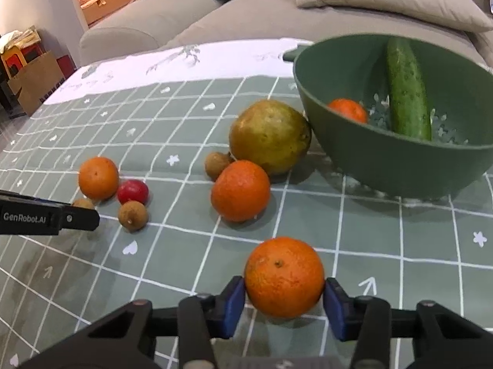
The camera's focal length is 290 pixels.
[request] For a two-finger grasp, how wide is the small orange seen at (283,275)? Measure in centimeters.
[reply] 4.0 cm wide.
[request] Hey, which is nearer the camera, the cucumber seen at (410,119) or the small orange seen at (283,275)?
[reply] The nearer one is the small orange.
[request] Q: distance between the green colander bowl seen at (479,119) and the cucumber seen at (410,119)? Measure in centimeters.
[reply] Roughly 9.0 cm in a straight line.
